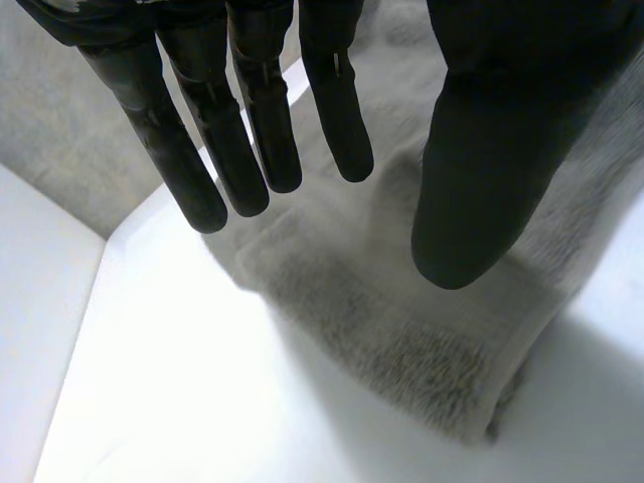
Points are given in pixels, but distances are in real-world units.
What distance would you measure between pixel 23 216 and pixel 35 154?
129 millimetres

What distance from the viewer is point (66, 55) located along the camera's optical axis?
58.1 centimetres

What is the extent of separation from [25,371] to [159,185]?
401mm

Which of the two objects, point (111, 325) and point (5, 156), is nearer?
point (111, 325)

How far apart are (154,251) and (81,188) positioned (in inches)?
11.72

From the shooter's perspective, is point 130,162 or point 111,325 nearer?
point 111,325

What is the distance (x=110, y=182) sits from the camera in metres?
0.671

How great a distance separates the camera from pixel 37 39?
1.845 ft

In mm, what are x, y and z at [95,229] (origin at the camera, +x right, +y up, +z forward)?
(-398, 26, 685)

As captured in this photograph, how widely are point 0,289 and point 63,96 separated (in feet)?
1.091

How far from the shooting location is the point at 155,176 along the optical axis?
0.691 m

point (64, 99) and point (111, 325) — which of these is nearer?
point (111, 325)

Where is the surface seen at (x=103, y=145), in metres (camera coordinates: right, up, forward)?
(-0.361, 0.164, 0.645)

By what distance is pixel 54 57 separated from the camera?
577 mm

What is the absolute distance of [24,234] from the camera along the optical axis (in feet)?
1.696

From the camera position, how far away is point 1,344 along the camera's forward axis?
371mm

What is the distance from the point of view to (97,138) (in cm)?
63.8

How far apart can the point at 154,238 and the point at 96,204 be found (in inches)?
10.10

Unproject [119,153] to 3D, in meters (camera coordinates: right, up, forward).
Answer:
(-0.341, 0.153, 0.658)

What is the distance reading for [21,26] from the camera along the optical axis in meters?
0.551

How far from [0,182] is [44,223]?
0.271 ft
